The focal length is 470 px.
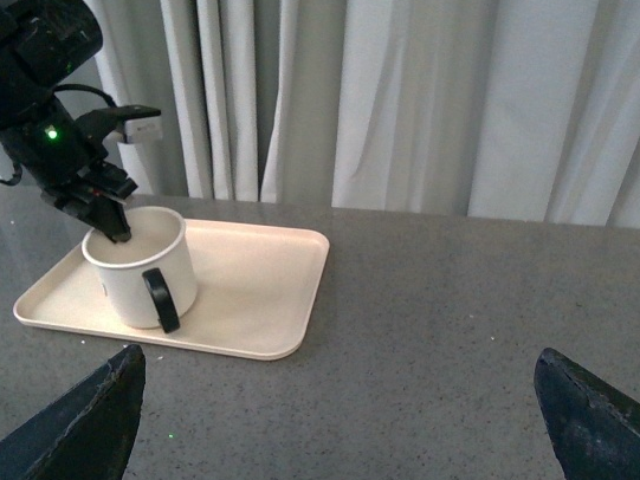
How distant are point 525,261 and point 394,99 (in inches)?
9.95

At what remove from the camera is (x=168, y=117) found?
2.203ft

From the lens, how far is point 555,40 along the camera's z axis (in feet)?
1.697

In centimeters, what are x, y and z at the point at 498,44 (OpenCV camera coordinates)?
(19.9, -21.9, 53.9)

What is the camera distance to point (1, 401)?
0.382m

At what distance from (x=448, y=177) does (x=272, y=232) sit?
254 millimetres

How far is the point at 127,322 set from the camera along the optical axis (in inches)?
18.33

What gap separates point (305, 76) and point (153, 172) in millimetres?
281

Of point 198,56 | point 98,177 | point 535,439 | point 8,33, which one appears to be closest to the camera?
point 8,33

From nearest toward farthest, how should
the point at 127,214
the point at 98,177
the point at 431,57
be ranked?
the point at 98,177 < the point at 127,214 < the point at 431,57

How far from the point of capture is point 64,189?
38.6cm

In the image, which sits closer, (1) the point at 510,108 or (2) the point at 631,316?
(2) the point at 631,316

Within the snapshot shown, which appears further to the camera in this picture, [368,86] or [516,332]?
[368,86]

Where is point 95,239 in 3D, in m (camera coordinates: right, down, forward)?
(-0.213, -0.001, 0.437)

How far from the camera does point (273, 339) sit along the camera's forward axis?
0.449m

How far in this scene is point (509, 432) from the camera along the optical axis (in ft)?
1.198

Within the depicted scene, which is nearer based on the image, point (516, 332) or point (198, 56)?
point (516, 332)

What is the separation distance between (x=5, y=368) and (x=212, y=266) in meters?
0.231

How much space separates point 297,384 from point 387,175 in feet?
1.105

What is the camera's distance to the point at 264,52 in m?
0.590

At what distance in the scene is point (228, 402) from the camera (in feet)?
1.263

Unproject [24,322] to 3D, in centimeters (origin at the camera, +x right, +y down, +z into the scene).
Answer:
(-29.7, 8.3, 45.7)

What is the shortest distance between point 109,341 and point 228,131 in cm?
32.9
